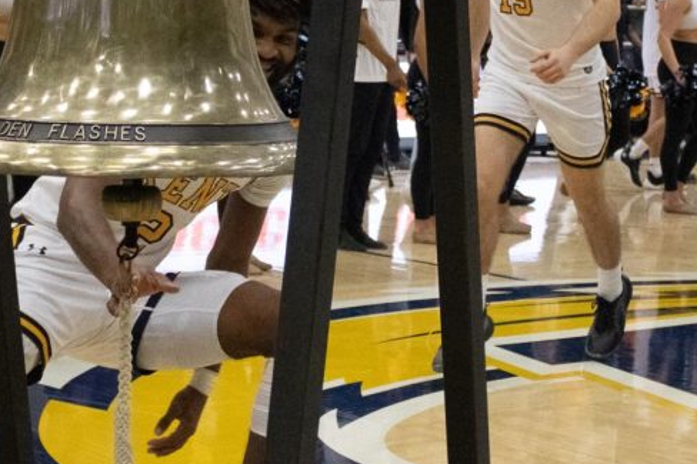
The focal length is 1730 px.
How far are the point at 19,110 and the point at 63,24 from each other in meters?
0.18

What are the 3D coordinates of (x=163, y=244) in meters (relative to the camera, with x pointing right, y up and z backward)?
(-0.40, -0.03, -3.77)

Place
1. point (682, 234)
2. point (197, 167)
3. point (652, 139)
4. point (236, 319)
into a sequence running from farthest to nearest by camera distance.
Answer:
1. point (652, 139)
2. point (682, 234)
3. point (236, 319)
4. point (197, 167)

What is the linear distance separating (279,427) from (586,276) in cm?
637

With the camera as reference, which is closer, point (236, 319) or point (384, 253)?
point (236, 319)

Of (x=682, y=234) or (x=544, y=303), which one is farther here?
(x=682, y=234)

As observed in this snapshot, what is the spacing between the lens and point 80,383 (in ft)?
20.3

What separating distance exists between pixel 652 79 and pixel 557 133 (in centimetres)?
569

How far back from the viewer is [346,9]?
2.57 metres

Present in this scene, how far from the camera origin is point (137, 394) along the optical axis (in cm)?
590

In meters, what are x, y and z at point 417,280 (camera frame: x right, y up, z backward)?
(0.34, -0.24, -8.50)

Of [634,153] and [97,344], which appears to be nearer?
[97,344]

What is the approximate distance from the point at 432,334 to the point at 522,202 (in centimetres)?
451

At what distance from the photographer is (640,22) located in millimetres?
17131

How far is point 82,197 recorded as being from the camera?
331 cm

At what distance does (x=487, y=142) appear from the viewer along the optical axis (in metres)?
6.45

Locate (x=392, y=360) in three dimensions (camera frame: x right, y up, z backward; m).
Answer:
(0.16, -0.48, -6.58)

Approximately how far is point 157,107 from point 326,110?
0.85 feet

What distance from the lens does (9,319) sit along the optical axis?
362cm

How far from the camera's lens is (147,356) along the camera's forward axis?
3.69 metres

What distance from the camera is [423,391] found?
20.0 feet

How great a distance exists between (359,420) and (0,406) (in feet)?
7.14

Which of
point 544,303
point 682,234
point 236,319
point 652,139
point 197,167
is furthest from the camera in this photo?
point 652,139
